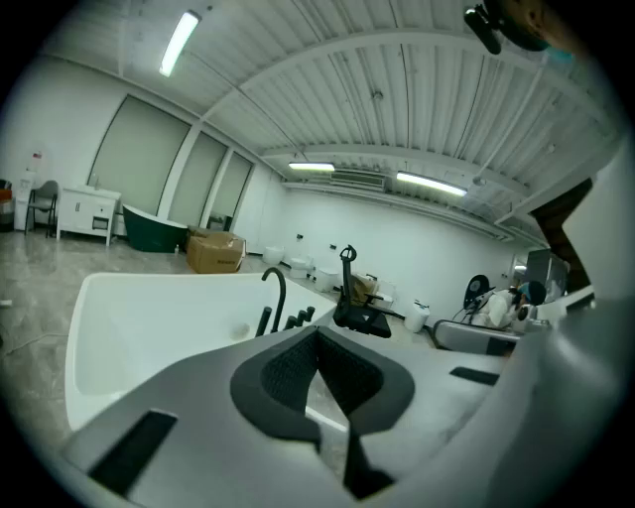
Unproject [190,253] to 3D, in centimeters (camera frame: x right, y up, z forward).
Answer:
(-215.5, 1.2, 211.0)

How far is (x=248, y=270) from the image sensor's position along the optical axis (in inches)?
121.84

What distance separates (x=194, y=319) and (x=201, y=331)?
0.108 metres

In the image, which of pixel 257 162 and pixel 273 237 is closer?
pixel 257 162

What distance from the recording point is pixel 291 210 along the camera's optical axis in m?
4.823

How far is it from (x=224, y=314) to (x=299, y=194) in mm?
4460

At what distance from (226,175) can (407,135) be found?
389.2 centimetres

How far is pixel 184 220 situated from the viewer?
2.701 meters

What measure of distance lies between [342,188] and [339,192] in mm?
435

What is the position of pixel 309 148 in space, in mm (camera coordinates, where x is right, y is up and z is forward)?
(-167, 2231, 2777)

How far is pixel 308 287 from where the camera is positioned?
3445 millimetres

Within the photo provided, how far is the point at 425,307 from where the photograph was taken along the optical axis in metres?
2.758

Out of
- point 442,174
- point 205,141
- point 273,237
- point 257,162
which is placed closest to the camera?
point 442,174

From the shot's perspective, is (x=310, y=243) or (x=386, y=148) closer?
(x=386, y=148)

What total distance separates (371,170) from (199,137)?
3.808 m

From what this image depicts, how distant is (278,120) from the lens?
219.1cm

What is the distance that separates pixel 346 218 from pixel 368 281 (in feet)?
6.048

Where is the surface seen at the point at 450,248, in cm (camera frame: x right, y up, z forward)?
(309.8, 13.1, 280.4)

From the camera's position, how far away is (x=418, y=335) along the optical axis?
2427 mm

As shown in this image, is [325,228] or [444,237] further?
[325,228]

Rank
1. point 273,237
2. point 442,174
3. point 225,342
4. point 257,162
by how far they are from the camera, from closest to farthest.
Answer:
point 225,342, point 442,174, point 257,162, point 273,237

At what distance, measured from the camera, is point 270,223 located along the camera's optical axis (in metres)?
4.775

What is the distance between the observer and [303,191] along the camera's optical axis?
4688 millimetres
